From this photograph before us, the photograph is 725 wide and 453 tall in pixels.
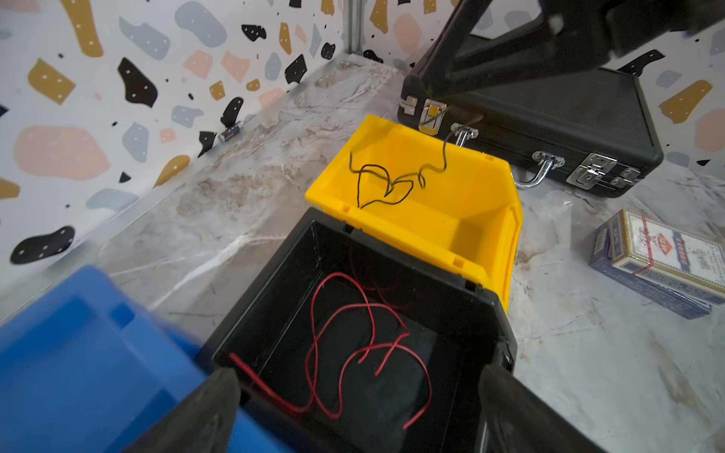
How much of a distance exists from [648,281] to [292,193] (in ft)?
1.213

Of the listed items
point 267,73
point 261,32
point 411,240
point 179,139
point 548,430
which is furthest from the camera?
point 267,73

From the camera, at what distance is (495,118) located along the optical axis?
305 millimetres

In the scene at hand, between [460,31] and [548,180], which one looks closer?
[460,31]

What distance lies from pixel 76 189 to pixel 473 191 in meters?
0.397

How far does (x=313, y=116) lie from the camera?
1.280ft

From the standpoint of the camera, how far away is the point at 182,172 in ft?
1.026

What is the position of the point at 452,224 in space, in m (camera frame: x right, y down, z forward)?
(0.102, -0.010, 0.275)

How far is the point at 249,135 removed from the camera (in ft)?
1.177

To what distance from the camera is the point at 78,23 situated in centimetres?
21.4

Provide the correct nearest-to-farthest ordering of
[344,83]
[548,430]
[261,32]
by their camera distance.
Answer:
[548,430]
[261,32]
[344,83]

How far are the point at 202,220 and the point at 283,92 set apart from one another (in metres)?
0.278

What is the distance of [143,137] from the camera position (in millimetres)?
291

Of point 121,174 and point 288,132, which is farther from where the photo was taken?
point 288,132

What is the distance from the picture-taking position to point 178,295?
0.749 ft

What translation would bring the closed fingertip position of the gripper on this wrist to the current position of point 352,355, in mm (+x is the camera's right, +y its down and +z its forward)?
(-5, 39, 108)

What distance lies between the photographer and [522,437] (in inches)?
2.79

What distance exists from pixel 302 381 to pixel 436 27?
561mm

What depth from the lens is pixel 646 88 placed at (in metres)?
0.381

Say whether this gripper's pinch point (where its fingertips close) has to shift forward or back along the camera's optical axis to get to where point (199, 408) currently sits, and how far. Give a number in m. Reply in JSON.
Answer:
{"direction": "back", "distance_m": 0.022}

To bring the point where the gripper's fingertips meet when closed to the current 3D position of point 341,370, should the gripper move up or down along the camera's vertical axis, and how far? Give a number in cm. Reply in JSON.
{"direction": "down", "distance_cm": 4.8}

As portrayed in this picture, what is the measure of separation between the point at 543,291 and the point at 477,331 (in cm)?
12.1

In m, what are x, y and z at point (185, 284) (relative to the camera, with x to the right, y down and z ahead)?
(-0.159, 0.042, 0.234)

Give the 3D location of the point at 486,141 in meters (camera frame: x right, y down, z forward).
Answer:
(0.164, -0.112, 0.325)

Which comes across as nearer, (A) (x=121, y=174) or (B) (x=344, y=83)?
(A) (x=121, y=174)

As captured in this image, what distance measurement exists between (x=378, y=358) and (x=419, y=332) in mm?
41

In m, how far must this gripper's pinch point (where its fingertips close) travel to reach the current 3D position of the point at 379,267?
0.093
